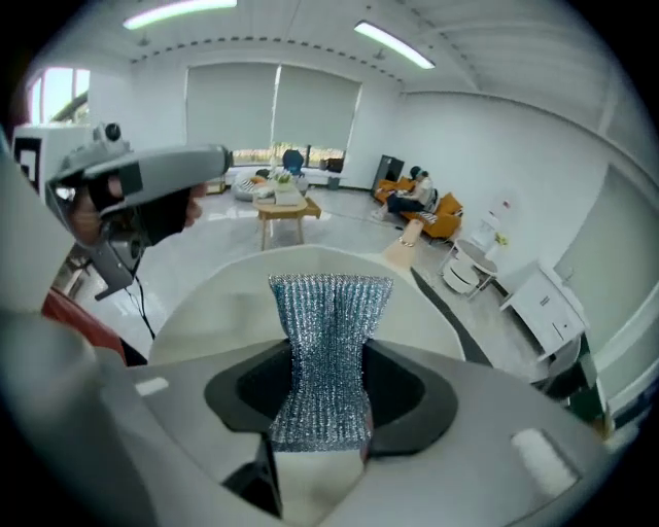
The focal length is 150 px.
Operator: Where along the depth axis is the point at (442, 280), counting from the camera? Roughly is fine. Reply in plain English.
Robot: That's 1.6 m.
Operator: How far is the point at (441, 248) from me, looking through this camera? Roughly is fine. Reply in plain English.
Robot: I'd say 2.2 m.
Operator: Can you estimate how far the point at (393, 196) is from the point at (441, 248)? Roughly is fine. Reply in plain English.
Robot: Approximately 1.1 m.
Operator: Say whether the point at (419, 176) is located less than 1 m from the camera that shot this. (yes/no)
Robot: no
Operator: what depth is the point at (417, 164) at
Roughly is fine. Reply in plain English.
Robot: That's 2.6 m.
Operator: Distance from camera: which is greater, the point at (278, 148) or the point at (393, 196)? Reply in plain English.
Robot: The farther one is the point at (278, 148).
